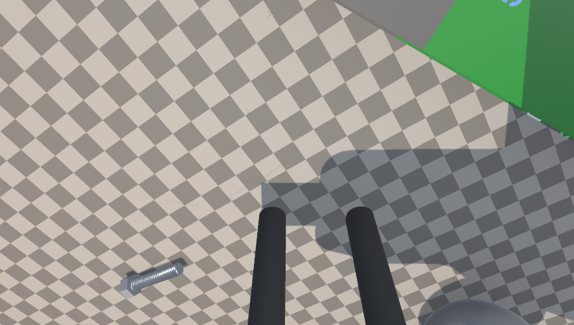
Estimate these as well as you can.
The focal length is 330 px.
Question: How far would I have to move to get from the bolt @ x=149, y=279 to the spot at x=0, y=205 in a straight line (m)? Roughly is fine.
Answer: 0.07

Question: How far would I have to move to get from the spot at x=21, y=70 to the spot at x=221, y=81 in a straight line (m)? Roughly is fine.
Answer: 0.07

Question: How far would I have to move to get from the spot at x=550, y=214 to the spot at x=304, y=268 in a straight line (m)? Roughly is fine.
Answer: 0.11

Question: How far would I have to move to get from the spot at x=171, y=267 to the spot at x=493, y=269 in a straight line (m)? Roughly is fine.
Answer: 0.15

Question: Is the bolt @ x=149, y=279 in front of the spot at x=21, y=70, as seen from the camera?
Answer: no

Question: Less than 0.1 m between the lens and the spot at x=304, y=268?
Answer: no

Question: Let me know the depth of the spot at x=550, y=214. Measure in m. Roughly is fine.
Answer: 0.14

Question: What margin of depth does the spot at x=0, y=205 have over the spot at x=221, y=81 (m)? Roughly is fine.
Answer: 0.03

